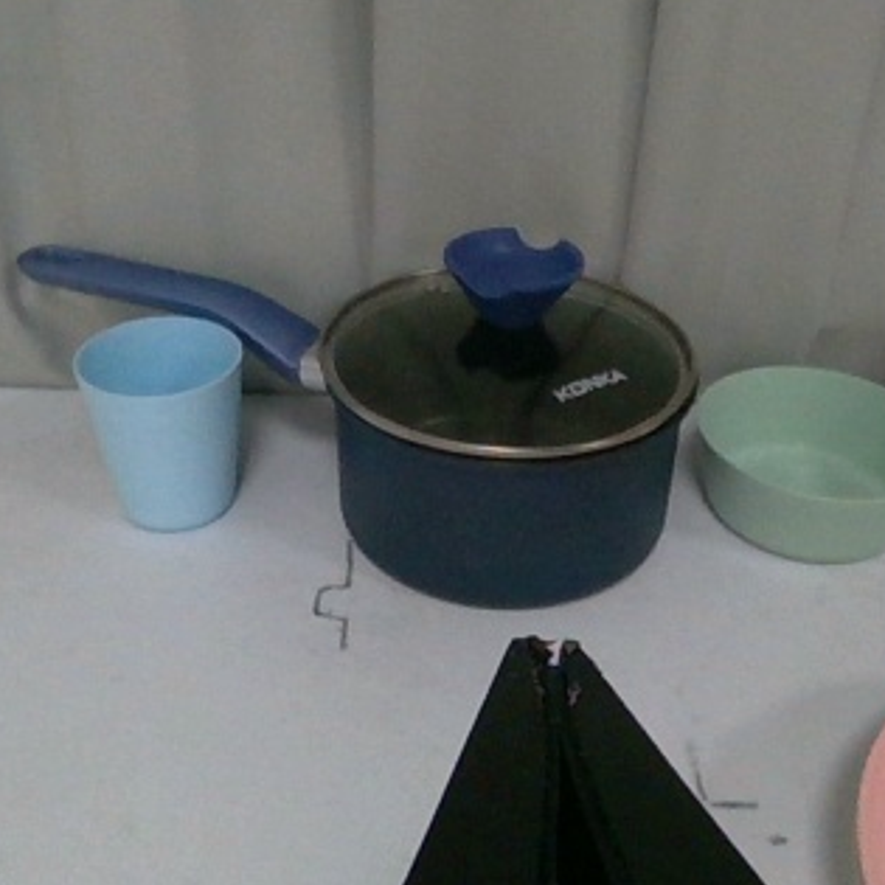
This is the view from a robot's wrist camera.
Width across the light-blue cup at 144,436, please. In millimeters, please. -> 66 millimeters.
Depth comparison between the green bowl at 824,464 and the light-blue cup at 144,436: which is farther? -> The green bowl.
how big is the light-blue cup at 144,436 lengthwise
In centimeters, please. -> 10.2 centimeters.
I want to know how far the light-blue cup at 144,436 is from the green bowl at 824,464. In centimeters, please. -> 34.7 centimeters.
